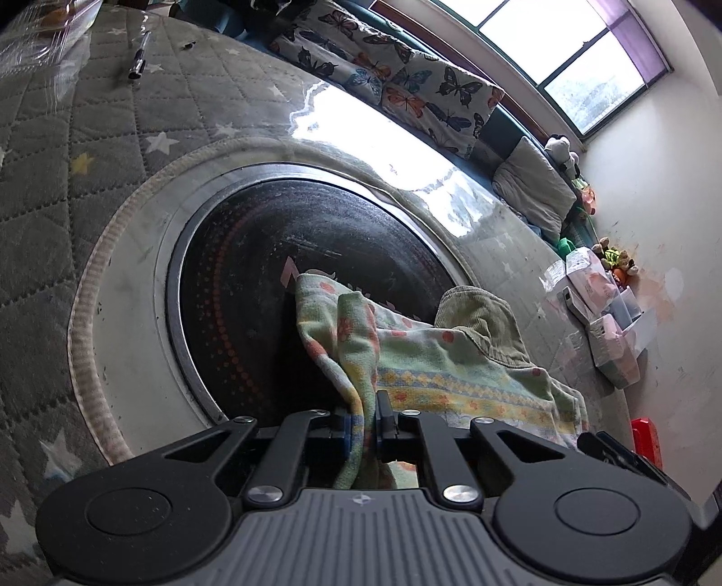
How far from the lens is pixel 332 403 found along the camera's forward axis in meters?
0.175

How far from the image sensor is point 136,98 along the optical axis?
0.604 ft

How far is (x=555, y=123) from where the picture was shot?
2.114 m

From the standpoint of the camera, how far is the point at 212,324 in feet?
0.518

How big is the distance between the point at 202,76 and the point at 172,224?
0.208 meters

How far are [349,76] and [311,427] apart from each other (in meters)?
1.604

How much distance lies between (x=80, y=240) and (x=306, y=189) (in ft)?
0.556

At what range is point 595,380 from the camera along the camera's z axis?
426 mm

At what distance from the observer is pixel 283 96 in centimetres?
30.0

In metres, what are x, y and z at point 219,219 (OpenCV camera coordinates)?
(-0.089, -0.060, 0.188)

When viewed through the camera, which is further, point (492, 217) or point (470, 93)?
point (470, 93)

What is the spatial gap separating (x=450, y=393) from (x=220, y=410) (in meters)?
0.129

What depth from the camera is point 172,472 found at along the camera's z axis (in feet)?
0.198

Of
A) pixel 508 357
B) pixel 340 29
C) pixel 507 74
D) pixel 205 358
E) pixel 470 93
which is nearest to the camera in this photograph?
pixel 205 358

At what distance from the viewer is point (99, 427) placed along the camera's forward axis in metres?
0.100

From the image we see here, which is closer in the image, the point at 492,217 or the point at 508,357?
the point at 508,357

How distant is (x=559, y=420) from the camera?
267 millimetres

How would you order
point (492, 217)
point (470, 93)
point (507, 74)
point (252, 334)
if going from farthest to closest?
point (507, 74)
point (470, 93)
point (492, 217)
point (252, 334)

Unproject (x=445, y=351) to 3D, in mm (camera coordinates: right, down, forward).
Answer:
(52, 23, 214)

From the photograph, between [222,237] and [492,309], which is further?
[492,309]

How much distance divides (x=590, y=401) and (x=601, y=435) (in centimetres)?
16.7

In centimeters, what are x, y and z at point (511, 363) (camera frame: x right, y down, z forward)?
(11.9, 3.9, 25.4)

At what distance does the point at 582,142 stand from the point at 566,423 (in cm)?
311.3
